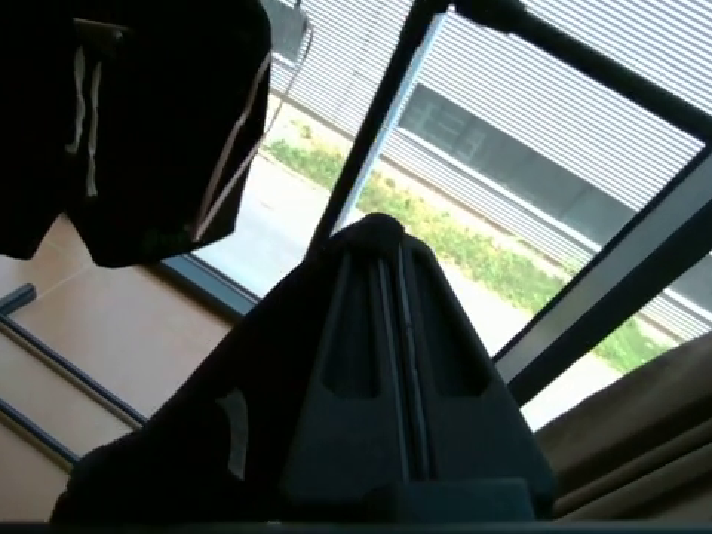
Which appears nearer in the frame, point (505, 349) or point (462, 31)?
point (462, 31)

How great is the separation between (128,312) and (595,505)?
119.6cm

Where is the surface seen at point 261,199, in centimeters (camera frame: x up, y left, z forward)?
(17.8, 24.8, 126.6)

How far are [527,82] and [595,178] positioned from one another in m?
0.23

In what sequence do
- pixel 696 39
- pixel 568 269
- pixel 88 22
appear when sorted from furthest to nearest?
pixel 568 269, pixel 696 39, pixel 88 22

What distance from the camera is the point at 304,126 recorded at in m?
1.10

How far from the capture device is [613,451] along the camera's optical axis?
0.93 metres

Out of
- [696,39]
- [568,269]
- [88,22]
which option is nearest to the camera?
[88,22]

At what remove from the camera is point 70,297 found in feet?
4.16

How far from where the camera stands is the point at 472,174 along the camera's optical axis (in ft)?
3.32

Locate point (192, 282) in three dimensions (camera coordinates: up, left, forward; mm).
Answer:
(-44, 468, 1372)

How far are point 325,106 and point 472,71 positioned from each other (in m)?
0.32

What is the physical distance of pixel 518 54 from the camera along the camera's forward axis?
2.805 feet

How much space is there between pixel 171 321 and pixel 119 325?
0.13m

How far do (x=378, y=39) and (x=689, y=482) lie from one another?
37.50 inches

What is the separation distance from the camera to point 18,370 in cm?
111.7

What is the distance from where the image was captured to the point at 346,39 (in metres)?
0.94

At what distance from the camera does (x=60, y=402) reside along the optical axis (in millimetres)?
1107

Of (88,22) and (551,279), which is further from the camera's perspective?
(551,279)

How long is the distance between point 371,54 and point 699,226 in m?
0.64

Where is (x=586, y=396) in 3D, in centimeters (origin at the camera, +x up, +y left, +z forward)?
(-30.2, -53.6, 112.4)

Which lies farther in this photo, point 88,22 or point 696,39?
point 696,39

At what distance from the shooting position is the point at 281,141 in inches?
45.28
